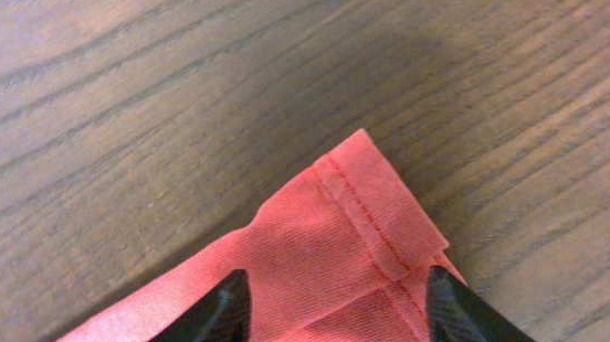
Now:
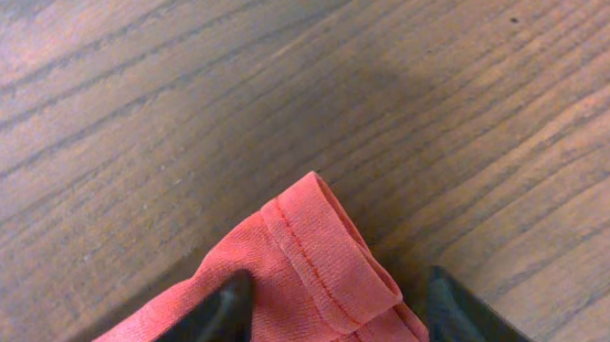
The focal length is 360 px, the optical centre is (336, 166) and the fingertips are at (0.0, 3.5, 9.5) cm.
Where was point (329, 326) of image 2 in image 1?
[380, 269]
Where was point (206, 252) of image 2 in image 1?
[259, 205]
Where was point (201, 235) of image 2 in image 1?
[254, 188]
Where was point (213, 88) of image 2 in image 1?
[266, 52]
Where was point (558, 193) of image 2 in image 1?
[596, 156]
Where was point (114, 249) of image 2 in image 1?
[174, 199]
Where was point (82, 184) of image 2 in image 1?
[145, 140]
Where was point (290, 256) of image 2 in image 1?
[343, 204]
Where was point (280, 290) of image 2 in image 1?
[331, 238]
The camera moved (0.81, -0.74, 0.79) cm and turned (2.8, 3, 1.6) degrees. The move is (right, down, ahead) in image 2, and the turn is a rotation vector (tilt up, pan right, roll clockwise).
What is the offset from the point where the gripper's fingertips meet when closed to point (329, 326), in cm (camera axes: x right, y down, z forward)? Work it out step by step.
Same point in image 1: (380, 269)
Lens distortion: small
Without the rotation = (380, 269) rotated by (-2.8, -3, -1.6) degrees = (365, 287)
Parallax in y = 287 − 326 = -39 px
Pixels from centre = 287 − 166 = 121 px
Depth = (focal length × move down − pixels from centre × move ahead) / parallax = (360 × (-0.74) − 121 × 0.79) / (-39) = (-266.4 − 95.59) / (-39) = -361.99 / (-39) = 9.3 cm
Right of the camera = (x − centre x) × depth / focal length = (329 − 336) × 9.3 / 360 = -0.2 cm
Down from the camera = (y − centre y) × depth / focal length = (326 − 166) × 9.3 / 360 = 4.1 cm
From the fingertips = (right, down, depth) − fingertips = (-0.2, 4.1, 9.3) − (0.0, 3.5, 9.5) = (-0.2, 0.6, -0.2) cm
Would closing now pinch that exact spot? yes
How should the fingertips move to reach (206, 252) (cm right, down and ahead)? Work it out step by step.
Same point in image 1: (259, 205)
Lens distortion: small
Without the rotation = (259, 205) rotated by (-2.8, -3, -1.6) degrees = (240, 226)
Parallax in x = 240 − 206 = 34 px
Pixels from centre = 240 − 336 = -96 px
Depth = (focal length × move right − pixels from centre × move ahead) / parallax = (360 × 0.81 − (-96) × 0.79) / 34 = (291.6 − (-75.84)) / 34 = 367.44 / 34 = 10.8 cm
Right of the camera = (x − centre x) × depth / focal length = (206 − 336) × 10.8 / 360 = -3.9 cm
Down from the camera = (y − centre y) × depth / focal length = (252 − 166) × 10.8 / 360 = 2.6 cm
From the fingertips = (right, down, depth) − fingertips = (-3.9, 2.6, 10.8) − (0.0, 3.5, 9.5) = (-3.9, -0.9, 1.3) cm
Would closing now pinch that exact spot? no
